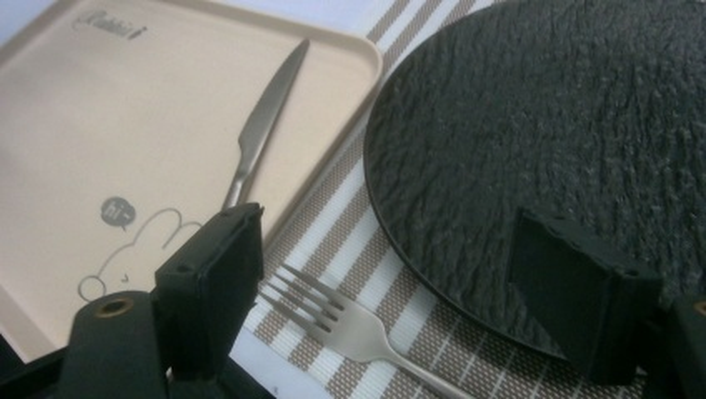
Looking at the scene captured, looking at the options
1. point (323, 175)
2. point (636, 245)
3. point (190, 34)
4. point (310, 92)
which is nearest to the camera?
point (636, 245)

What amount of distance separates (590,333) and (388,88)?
0.545 feet

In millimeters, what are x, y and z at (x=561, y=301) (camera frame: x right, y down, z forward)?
(45, 22, 77)

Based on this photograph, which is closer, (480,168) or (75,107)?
(480,168)

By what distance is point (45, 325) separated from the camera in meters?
0.208

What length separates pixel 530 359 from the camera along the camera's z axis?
15.0 centimetres

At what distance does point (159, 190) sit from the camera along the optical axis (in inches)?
9.32

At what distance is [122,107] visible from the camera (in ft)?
0.931

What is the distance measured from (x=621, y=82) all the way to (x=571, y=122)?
35 millimetres

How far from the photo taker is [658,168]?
165 mm

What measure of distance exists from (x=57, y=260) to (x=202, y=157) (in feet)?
0.364

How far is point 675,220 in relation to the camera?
15.3cm

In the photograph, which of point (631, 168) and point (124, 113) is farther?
point (124, 113)

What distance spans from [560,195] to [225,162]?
0.193 meters

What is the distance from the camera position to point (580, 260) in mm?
71

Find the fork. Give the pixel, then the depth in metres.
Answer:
(350, 320), 0.172 metres

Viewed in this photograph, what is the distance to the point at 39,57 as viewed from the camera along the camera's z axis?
34.4 centimetres

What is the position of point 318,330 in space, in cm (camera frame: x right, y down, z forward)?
(-1.6, 6.3, 17.3)
